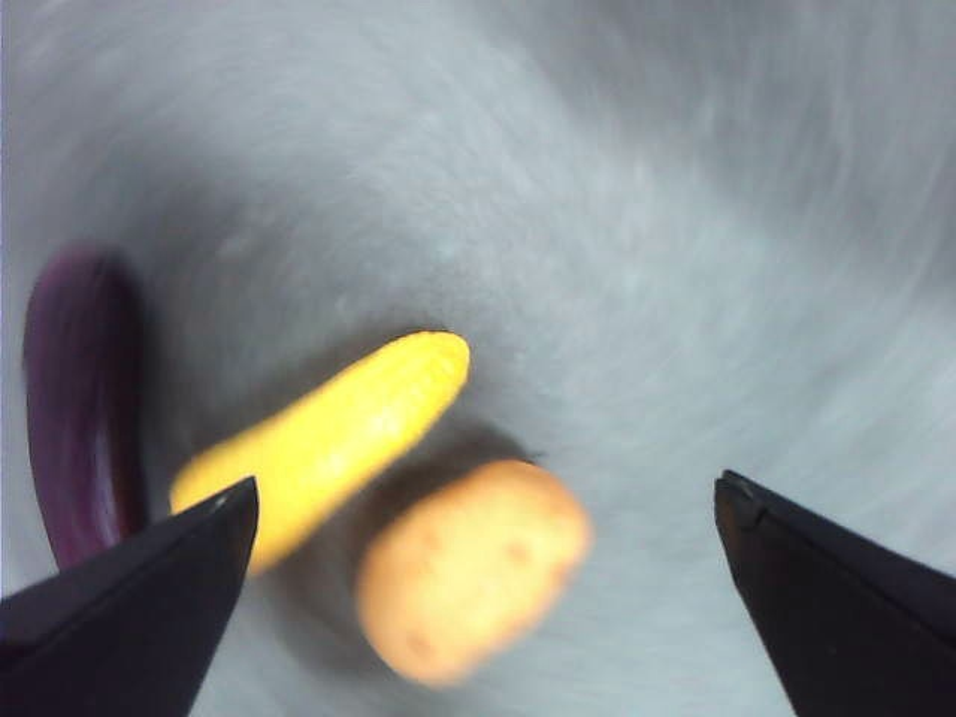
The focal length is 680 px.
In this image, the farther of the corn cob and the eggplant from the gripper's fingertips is the eggplant.
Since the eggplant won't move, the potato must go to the left in the image to meet it.
